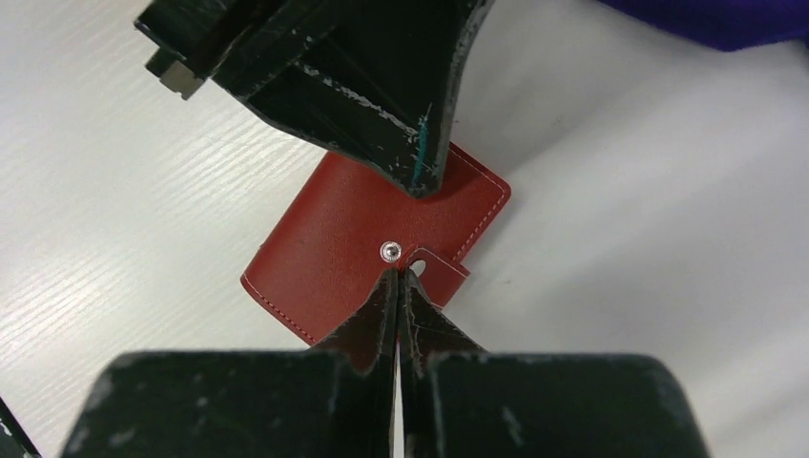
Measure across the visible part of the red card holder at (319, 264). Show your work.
Physical size ≈ 7.7 cm
Edges: (303, 188), (452, 294)
Size in the image = sqrt((452 - 303)^2 + (294 - 188)^2) = 183 px
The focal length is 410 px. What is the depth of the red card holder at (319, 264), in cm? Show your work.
Depth = focal length * physical size / size in the image = 410 * 7.7 / 183 = 17.3 cm
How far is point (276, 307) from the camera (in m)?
0.175
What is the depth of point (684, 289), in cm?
18.4
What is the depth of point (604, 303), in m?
0.187
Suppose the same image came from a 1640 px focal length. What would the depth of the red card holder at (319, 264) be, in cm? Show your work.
Depth = focal length * physical size / size in the image = 1640 * 7.7 / 183 = 69.0 cm
